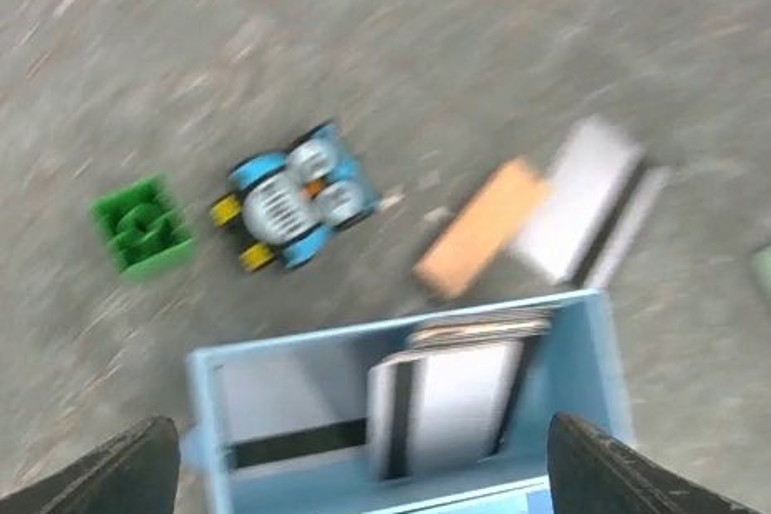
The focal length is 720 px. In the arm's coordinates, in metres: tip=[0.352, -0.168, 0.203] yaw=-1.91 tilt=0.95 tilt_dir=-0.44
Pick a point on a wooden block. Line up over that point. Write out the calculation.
Wooden block: pixel (491, 218)
Where the gripper would land: (309, 405)
Error right in the picture ≈ 0.086 m
Error up in the picture ≈ 0.089 m
Picture right, in the arm's axes = (cos(yaw), sin(yaw)) = (cos(-1.91), sin(-1.91)) = (-0.333, -0.943)
Picture up, in the arm's axes = (-sin(yaw), cos(yaw)) = (0.943, -0.333)
Move = error right × picture right + error up × picture up = 0.086 × (-0.333, -0.943) + 0.089 × (0.943, -0.333) = (0.055, -0.111) m
New position = tip + move = (0.352, -0.168) + (0.055, -0.111) = (0.407, -0.279) m
Distance to move = √(0.055² + (-0.111)²) = 0.124 m
Lined up before moving (within 0.02 m)? 0.124 ≥ 0.02, so no
